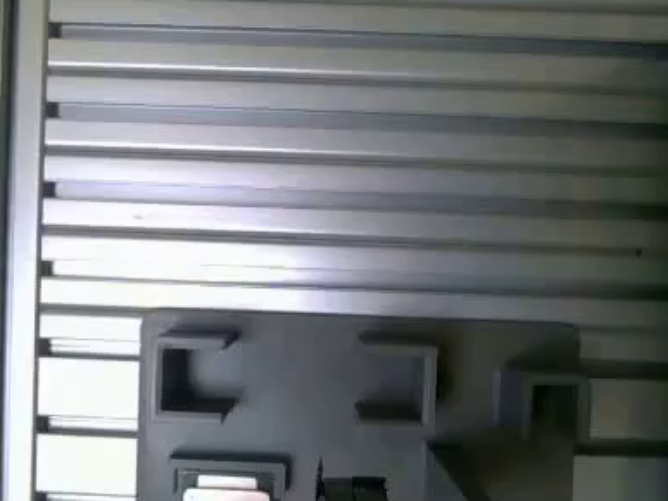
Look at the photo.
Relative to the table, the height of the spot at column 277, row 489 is 0.018 metres.
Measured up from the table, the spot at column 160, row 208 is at 0.000 metres.
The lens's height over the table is 0.343 metres.
